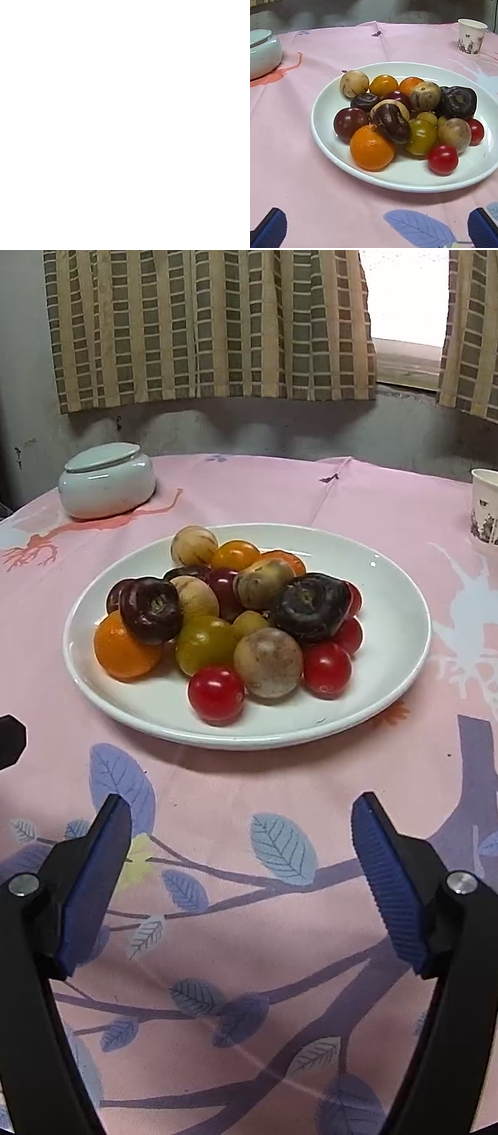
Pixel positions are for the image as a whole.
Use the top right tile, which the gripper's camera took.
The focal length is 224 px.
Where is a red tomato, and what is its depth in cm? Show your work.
Position in the image: (443, 160)
Edges: (426, 160), (458, 160)
Apparent size = 458 - 426 = 32 px
True size ≈ 3.4 cm
Depth = focal length · true size / apparent size = 224 · 3.4 / 32 = 23.8 cm
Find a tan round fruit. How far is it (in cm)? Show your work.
Position in the image: (354, 84)
Edges: (339, 89), (368, 77)
Apparent size = √((368 - 339)² + (89 - 77)²) = 31 px
True size ≈ 4.4 cm
Depth = focal length · true size / apparent size = 224 · 4.4 / 31 = 31.8 cm
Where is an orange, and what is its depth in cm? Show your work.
Position in the image: (372, 149)
Edges: (352, 135), (386, 167)
Apparent size = √((386 - 352)² + (167 - 135)²) = 47 px
True size ≈ 4.6 cm
Depth = focal length · true size / apparent size = 224 · 4.6 / 47 = 21.9 cm
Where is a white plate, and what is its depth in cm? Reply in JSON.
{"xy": [489, 166], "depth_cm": 21.5}
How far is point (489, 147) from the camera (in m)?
0.26
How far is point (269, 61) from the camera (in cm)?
40.6
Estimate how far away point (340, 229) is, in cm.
19.7
